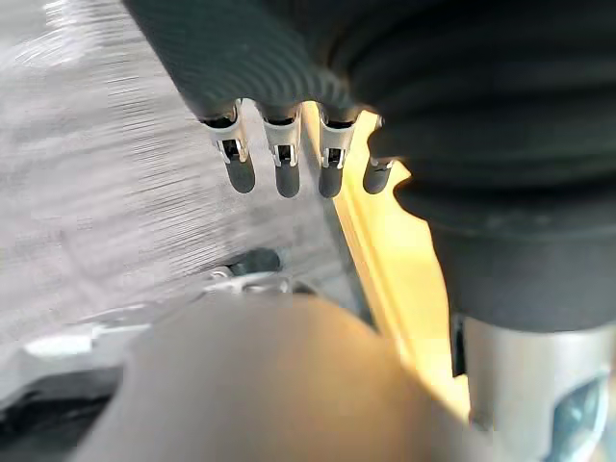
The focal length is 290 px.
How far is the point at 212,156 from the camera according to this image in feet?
1.878

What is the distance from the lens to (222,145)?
14.6cm

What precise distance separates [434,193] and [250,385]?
10.6cm

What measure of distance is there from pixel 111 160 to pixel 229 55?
1.896ft

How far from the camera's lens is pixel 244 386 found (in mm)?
122

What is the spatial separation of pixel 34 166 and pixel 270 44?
63.6 cm

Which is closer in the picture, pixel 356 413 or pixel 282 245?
pixel 356 413

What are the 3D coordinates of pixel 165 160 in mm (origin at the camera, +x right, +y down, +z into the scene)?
(-283, -148, 549)

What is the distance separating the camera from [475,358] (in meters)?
0.071

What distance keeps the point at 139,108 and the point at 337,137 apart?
1.824ft

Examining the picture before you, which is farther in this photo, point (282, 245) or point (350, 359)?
point (282, 245)

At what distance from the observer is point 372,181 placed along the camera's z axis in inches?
5.99

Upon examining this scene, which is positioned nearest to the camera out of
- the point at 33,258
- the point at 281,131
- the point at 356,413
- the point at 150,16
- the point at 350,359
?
the point at 150,16

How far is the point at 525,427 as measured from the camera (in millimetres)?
60

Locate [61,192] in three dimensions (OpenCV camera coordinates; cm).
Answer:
(-43.7, -7.9, 49.9)

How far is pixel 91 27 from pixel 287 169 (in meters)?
0.626

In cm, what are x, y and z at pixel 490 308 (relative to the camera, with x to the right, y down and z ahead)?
(3.9, 1.6, 6.5)

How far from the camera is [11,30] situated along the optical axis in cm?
48.9

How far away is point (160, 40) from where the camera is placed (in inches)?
2.75

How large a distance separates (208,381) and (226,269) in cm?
45.3

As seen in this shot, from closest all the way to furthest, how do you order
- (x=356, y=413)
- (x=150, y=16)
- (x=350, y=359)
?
(x=150, y=16) → (x=356, y=413) → (x=350, y=359)

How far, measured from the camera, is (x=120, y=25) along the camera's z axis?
54.4 centimetres

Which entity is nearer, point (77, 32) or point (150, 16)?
point (150, 16)
